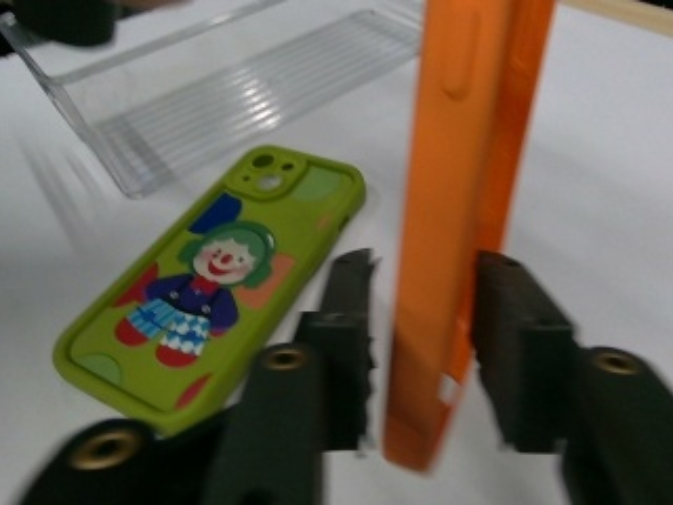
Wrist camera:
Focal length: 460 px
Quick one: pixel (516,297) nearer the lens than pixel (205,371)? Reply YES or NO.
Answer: YES
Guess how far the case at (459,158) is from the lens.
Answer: 6.6 cm
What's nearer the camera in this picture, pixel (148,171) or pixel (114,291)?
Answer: pixel (114,291)
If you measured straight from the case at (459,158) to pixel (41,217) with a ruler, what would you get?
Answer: 27.3 cm
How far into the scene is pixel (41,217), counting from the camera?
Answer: 26.9 cm
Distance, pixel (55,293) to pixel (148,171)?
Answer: 8.8 cm
